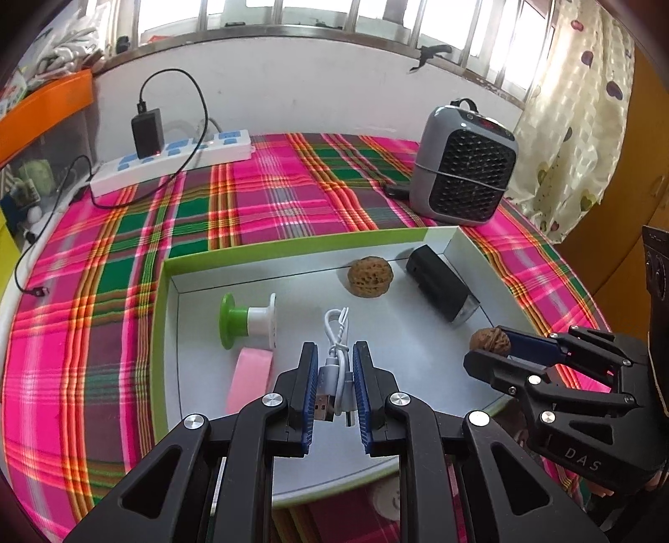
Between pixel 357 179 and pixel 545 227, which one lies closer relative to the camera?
pixel 357 179

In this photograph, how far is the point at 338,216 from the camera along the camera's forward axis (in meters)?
0.247

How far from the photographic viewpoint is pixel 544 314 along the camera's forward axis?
20.8cm

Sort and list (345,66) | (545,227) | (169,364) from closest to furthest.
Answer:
(169,364), (345,66), (545,227)

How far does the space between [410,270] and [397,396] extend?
136 millimetres

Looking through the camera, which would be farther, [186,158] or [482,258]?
[186,158]

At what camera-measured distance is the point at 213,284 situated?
168mm

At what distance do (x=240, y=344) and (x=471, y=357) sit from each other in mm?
140

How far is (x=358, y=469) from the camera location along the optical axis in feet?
0.366

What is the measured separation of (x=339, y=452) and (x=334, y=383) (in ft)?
0.156

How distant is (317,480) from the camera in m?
0.105

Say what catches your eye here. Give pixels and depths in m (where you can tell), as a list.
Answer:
- coiled white USB cable (336, 355)
- grey heater (464, 165): 0.213 m
- white power strip (171, 161): 0.262 m
- white tray (200, 267): 0.153 m
- table (272, 200): 0.251 m
- green-and-white spool (247, 320): 0.133 m

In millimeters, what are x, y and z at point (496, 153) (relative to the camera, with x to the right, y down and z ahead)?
(163, -133, 197)

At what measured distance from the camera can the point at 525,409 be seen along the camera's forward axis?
0.086 m

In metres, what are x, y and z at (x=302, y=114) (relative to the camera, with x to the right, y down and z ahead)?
(-0.061, -0.328, 0.418)

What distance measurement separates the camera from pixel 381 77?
1.255 feet

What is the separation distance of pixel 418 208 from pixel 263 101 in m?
0.360

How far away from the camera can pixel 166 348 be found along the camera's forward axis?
0.119m
